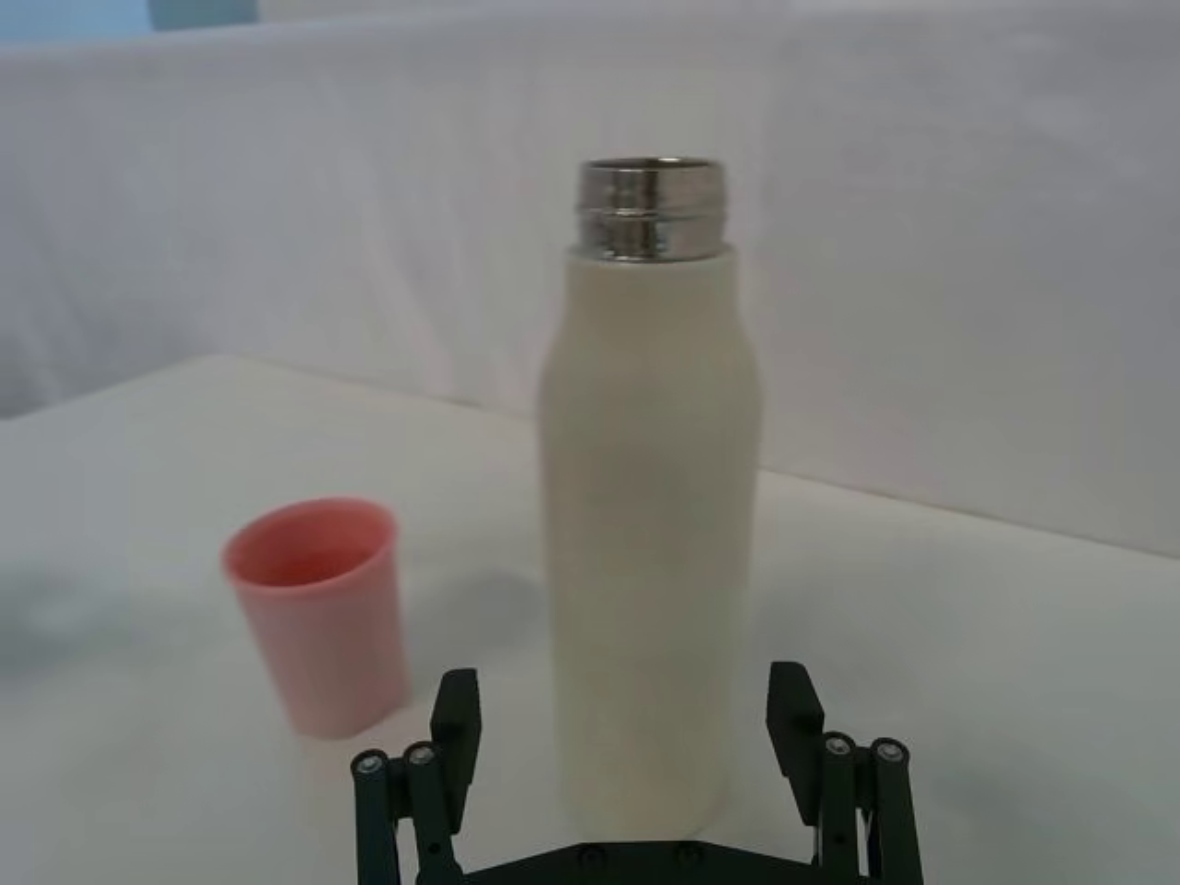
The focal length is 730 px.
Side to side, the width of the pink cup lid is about 56 mm.
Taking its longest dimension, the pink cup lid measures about 101 mm.
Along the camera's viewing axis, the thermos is 196 mm out.
